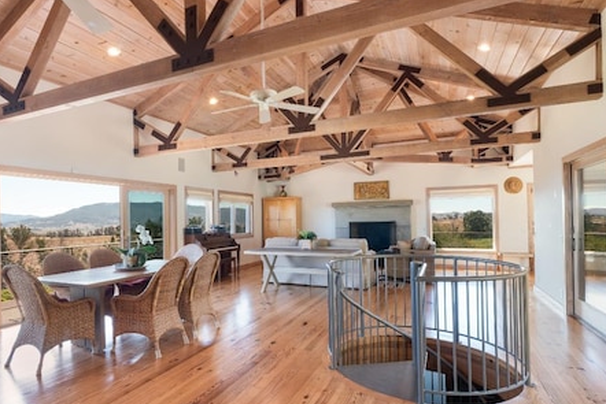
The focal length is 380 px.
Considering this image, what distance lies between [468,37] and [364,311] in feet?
11.4

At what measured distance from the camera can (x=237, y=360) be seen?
10.8ft

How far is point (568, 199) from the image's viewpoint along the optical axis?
5092 millimetres

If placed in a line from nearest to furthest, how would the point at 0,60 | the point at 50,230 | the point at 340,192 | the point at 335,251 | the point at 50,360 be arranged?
the point at 50,360 → the point at 0,60 → the point at 50,230 → the point at 335,251 → the point at 340,192

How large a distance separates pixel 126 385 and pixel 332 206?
8977 millimetres

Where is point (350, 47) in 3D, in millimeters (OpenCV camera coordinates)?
(714, -2497, 6343)

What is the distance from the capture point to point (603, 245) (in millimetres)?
4353

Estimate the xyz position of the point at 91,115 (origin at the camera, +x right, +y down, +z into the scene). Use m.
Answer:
(-3.31, -1.34, 5.54)

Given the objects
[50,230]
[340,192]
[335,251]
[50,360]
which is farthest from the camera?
[340,192]

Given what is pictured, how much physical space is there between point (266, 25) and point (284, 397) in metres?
4.63

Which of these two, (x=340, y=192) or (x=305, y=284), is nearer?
(x=305, y=284)

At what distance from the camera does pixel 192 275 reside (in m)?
3.80

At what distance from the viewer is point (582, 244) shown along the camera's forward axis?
4.89 m

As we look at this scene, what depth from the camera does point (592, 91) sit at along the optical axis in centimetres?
409

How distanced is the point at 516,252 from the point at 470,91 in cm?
480

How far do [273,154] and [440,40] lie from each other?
6.44m

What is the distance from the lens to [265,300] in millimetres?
5704

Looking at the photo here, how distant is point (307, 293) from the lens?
6.22 meters

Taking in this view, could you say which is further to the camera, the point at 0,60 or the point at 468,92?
the point at 468,92

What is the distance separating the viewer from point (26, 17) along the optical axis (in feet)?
11.9

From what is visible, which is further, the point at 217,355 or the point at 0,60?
the point at 0,60

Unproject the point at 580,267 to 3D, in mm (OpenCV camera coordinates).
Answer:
(3233, 793, 4923)

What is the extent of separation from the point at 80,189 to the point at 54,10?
9.22ft
